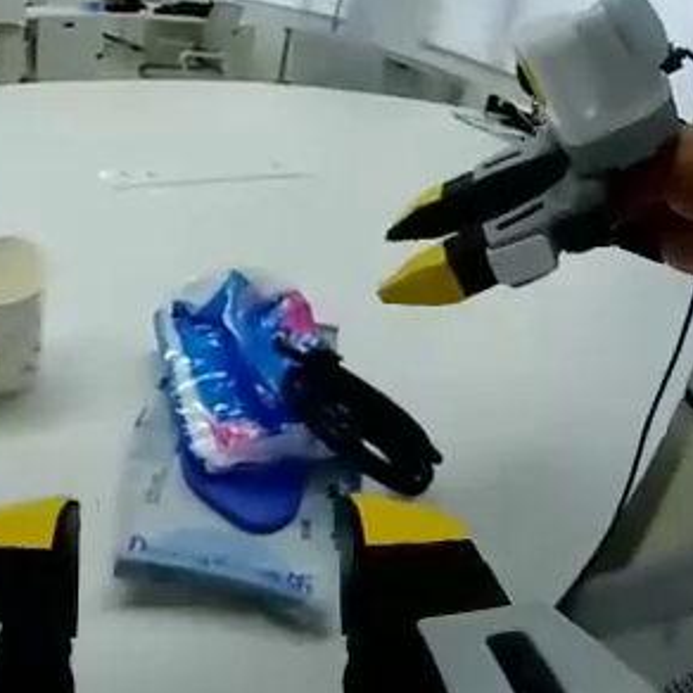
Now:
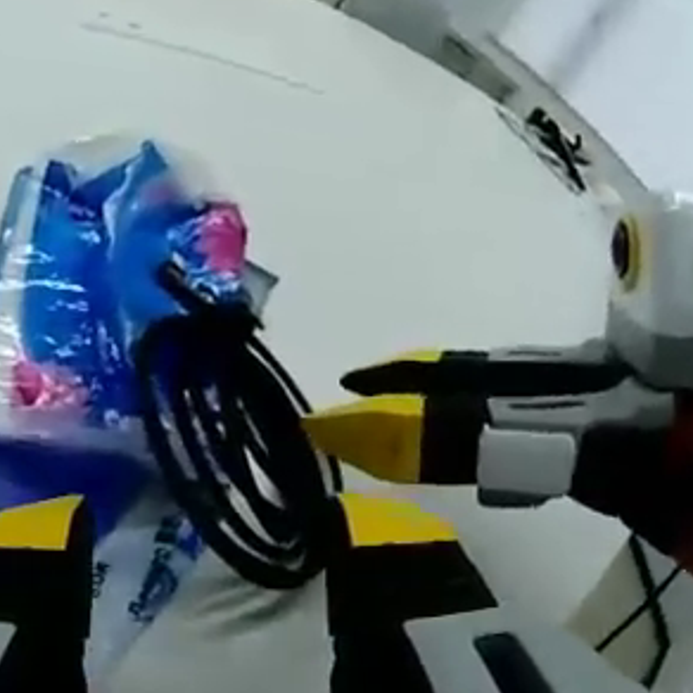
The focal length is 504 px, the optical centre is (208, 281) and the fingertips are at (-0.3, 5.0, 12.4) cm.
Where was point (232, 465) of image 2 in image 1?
[354, 446]
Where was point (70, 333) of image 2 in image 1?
[233, 400]
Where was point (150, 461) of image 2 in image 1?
[310, 453]
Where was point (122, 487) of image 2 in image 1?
[298, 474]
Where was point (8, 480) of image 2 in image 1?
[232, 492]
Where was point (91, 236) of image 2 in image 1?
[213, 341]
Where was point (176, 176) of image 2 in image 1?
[256, 286]
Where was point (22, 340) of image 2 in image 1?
[209, 412]
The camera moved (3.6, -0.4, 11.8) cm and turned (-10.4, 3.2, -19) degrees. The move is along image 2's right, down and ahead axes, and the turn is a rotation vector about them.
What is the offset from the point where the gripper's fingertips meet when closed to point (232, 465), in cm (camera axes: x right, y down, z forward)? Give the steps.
Match in image 1: (354, 446)
Lens distortion: too large to triangulate
Depth by eye ~ 15.6 cm
Right of the camera ~ 0.8 cm
Down from the camera ~ 6.0 cm
From the fingertips = (right, down, depth) - fingertips = (0.8, 6.0, 15.6) - (-0.3, 5.0, 12.4) = (1.1, 1.0, 3.2) cm
Is that point where the fingertips would close? no
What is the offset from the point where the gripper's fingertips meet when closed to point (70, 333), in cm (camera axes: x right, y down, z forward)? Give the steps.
Match in image 1: (233, 400)
Lens distortion: small
Without the rotation = (233, 400) rotated by (10.4, -3.2, 19) degrees = (181, 305)
Disparity in x = 181 - 70 = 111 px
Pixels from centre = 181 - 208 = -27 px
Depth = (focal length * move right - pixels from centre * move ahead) / disparity = (504 * 3.6 - (-27) * 11.8) / 111 = (1814.4 - (-318.6)) / 111 = 2133 / 111 = 19.2 cm
Right of the camera = (x - centre x) * depth / focal length = (70 - 208) * 19.2 / 504 = -5.3 cm
Down from the camera = (y - centre y) * depth / focal length = (333 - 281) * 19.2 / 504 = 2.0 cm
From the fingertips = (right, down, depth) - fingertips = (-5.3, 2.0, 19.2) - (-0.3, 5.0, 12.4) = (-5.0, -3.0, 6.8) cm
Is that point where the fingertips would close? no
